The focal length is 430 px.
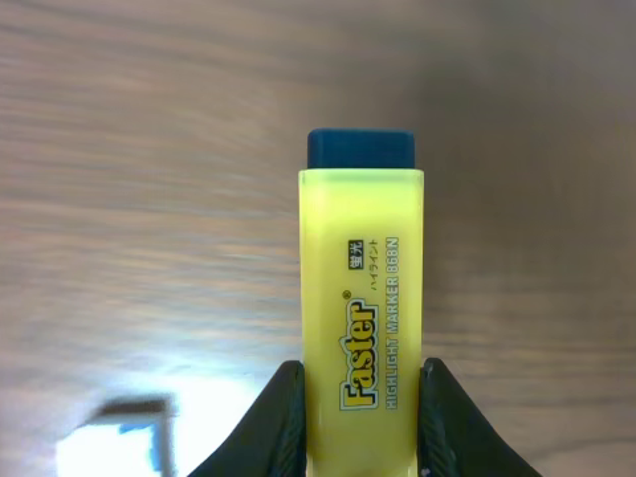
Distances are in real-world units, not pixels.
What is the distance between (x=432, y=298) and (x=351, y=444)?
0.119m

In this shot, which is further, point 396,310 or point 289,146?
point 289,146

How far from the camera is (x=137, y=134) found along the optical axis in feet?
0.643

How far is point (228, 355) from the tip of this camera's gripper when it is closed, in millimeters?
110

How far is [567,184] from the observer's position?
19.1 cm

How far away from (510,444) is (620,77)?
18.0cm

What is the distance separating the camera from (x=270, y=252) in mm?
193

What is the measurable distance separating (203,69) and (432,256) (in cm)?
13.3

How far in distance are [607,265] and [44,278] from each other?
253 millimetres

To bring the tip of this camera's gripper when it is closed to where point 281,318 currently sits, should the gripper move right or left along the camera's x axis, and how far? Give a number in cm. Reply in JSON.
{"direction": "left", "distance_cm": 2.4}

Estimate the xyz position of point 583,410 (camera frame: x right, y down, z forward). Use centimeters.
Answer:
(12.3, 8.0, 18.8)

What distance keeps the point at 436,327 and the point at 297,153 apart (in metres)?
0.101

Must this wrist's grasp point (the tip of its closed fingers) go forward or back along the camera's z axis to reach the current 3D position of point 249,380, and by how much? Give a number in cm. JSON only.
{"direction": "forward", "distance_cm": 9.7}

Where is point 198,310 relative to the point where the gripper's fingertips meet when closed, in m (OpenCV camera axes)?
(-0.060, -0.003, 0.099)

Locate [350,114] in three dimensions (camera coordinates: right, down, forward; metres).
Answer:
(0.015, -0.056, 0.194)

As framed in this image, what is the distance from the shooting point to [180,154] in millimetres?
195

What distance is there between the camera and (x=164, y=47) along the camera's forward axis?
0.197 meters

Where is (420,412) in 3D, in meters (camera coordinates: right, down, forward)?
(0.020, 0.033, 0.080)

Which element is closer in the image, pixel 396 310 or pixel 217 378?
pixel 396 310

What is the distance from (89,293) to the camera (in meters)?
0.195

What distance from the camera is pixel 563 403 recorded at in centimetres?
18.8

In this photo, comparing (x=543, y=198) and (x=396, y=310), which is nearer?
(x=396, y=310)

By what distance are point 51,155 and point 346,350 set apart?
17.7cm

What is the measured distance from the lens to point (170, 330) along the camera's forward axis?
0.193 metres

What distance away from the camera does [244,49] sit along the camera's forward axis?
0.196 m
